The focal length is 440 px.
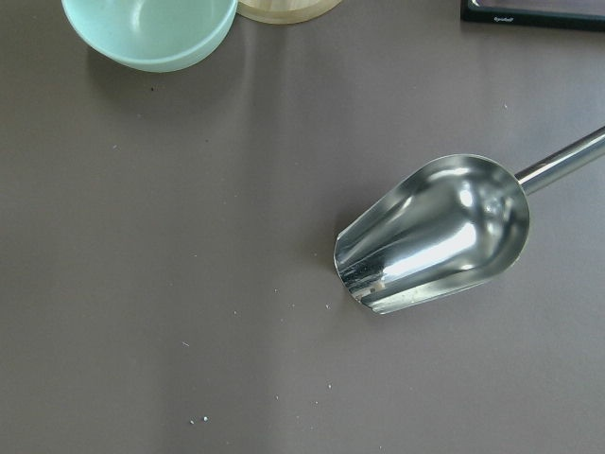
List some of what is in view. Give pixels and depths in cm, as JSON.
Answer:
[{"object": "shiny steel scoop", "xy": [435, 232], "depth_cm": 33.3}, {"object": "pale green bowl", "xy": [152, 28], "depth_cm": 37.3}]

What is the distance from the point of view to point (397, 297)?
34.1 centimetres

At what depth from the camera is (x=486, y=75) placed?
37.2 centimetres

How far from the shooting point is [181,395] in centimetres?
35.2

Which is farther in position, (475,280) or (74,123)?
(74,123)

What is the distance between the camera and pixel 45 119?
0.372 meters

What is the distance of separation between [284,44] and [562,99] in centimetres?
24.1

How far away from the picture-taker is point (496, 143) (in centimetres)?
36.7

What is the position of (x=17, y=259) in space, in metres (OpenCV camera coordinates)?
(-0.238, 0.028, 0.362)

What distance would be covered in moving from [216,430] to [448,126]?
0.314m

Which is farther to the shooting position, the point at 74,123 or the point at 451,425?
the point at 74,123

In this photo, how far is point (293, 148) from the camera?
0.368 m

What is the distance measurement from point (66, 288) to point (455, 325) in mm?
319

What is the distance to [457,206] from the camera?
0.331m

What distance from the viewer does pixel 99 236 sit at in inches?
14.30

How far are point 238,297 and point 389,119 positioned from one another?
195 mm

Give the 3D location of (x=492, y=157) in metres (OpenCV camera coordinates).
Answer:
(0.158, -0.057, 0.366)
